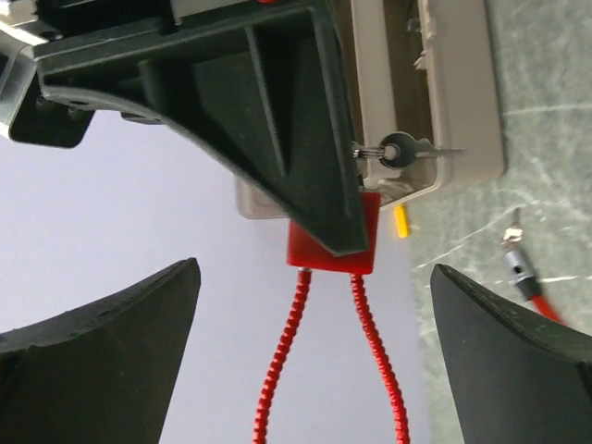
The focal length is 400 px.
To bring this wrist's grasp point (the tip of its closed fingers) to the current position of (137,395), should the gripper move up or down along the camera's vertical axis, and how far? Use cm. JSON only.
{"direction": "down", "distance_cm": 2.6}

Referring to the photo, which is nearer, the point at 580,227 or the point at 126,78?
the point at 126,78

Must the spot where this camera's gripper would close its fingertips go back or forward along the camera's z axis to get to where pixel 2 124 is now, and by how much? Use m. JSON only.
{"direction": "forward", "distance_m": 0.029}

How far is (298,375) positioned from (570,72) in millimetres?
599

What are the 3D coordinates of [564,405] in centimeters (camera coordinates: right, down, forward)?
(4.4, 3.0, 6.1)

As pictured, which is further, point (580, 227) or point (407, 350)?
point (407, 350)

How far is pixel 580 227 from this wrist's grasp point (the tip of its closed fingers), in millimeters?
376

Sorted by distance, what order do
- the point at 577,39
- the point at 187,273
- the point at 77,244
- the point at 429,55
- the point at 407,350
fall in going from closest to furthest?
the point at 187,273 < the point at 577,39 < the point at 429,55 < the point at 77,244 < the point at 407,350

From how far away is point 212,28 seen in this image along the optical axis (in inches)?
4.98

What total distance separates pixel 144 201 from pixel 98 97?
0.599 m

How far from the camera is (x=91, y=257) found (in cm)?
67.8

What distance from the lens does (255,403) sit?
0.683 metres

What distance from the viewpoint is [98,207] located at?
27.34 inches

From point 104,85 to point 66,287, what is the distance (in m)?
0.615

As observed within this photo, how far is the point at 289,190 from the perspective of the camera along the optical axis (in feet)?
0.464

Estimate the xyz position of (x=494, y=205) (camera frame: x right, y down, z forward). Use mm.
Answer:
(269, -22, 518)

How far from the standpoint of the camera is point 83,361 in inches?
3.30

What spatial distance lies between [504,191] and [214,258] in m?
0.478

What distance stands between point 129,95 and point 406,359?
0.717 meters

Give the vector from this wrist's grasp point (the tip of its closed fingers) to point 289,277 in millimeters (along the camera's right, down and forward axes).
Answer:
(-18, 82, 580)

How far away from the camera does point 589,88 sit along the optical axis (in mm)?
372

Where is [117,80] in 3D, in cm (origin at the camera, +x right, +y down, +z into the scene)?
(-6.2, -4.9, 14.6)

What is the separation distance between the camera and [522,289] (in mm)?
447

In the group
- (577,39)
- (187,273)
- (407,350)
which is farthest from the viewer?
(407,350)

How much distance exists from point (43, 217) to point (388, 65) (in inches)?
23.01

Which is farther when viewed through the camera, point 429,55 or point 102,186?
point 102,186

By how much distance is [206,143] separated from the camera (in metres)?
0.140
